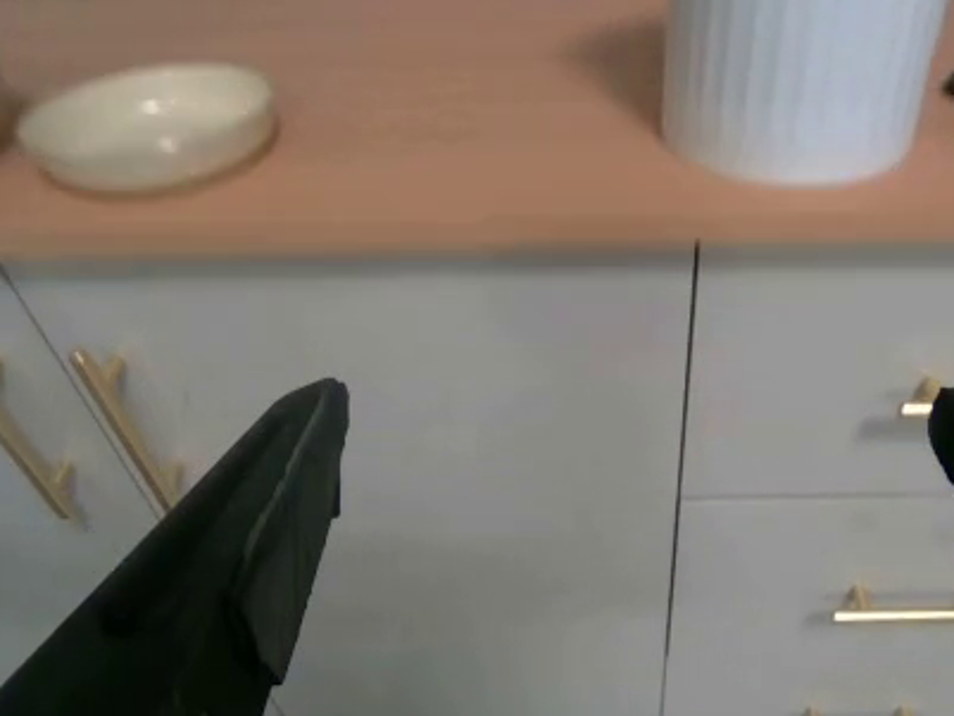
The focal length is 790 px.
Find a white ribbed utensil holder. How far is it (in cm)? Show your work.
Position in the image: (793, 72)
Opposite edges: (664, 92), (921, 92)
Size in pixels = 921 - 664 = 257 px
Real size ≈ 12.7 cm
Depth = focal length × real size / size in pixels = 790 × 12.7 / 257 = 39.0 cm
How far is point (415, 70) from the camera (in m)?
0.512
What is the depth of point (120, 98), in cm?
45.5
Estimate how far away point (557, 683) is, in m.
0.765
